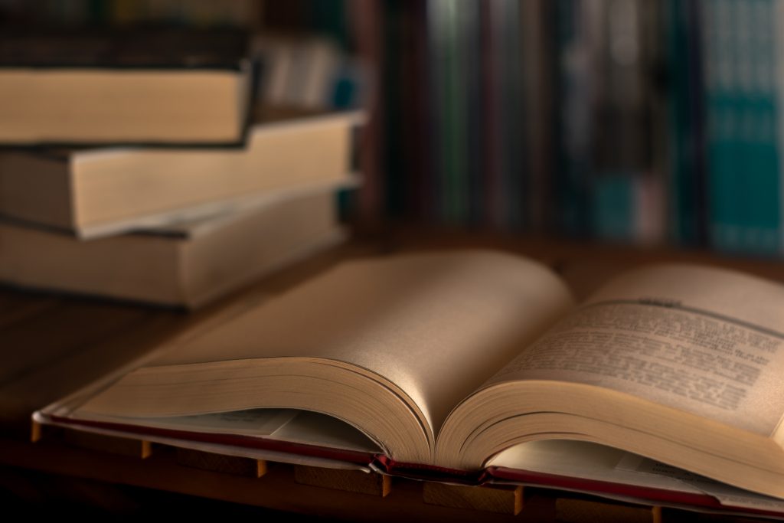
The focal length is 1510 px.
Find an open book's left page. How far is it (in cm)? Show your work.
Location: (358, 346)
Endpoints: (76, 409), (570, 302)
Apparent span = sqrt((570 - 76)**2 + (409 - 302)**2) = 505 px
Physical span ~ 20.7 cm
Distance from the camera = focal length * physical span / apparent span = 1510 * 20.7 / 505 = 61.9 cm
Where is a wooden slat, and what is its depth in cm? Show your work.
Location: (475, 497)
Endpoints: (423, 492), (522, 501)
Apparent span = sqrt((522 - 423)**2 + (501 - 492)**2) = 99 px
Physical span ~ 3.7 cm
Distance from the camera = focal length * physical span / apparent span = 1510 * 3.7 / 99 = 56.4 cm
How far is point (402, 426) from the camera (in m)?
0.564
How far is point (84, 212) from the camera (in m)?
0.745
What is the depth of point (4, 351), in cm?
71.4
